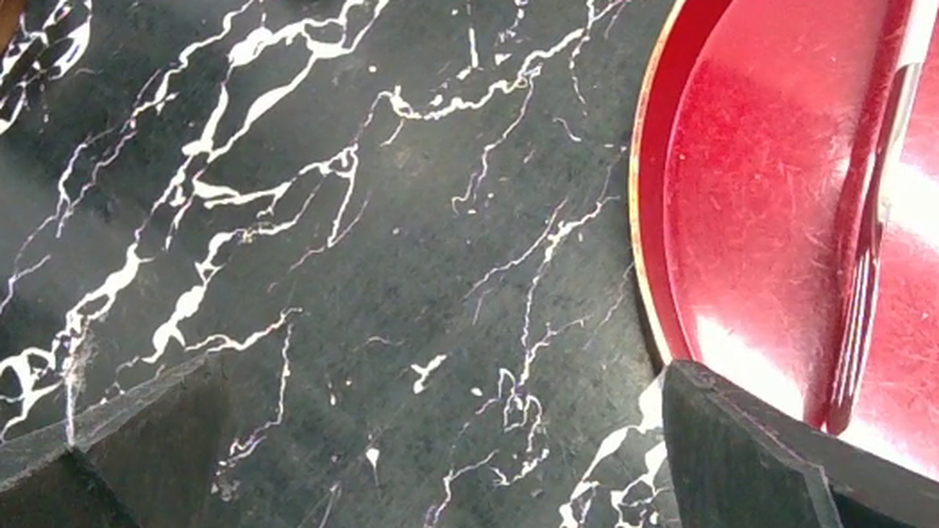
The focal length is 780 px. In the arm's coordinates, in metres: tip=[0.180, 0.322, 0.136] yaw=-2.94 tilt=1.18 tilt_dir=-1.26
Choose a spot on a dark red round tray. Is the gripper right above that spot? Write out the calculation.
Dark red round tray: pixel (777, 45)
Spot straight below the gripper: (541, 438)
Offset right in the image ≈ 0.090 m
Offset up in the image ≈ 0.134 m
Image right, in the arm's axes = (cos(yaw), sin(yaw)) = (cos(-2.94), sin(-2.94)) = (-0.980, -0.200)
Image up, in the arm's axes = (-sin(yaw), cos(yaw)) = (0.200, -0.980)
Move = offset right × image right + offset up × image up = 0.090 × (-0.980, -0.200) + 0.134 × (0.200, -0.980) = (-0.061, -0.149) m
New position = tip + move = (0.180, 0.322) + (-0.061, -0.149) = (0.119, 0.173) m
Length of the move = √((-0.061)² + (-0.149)²) = 0.161 m
Lined up (within 0.02 m)? 0.161 ≥ 0.02, so no
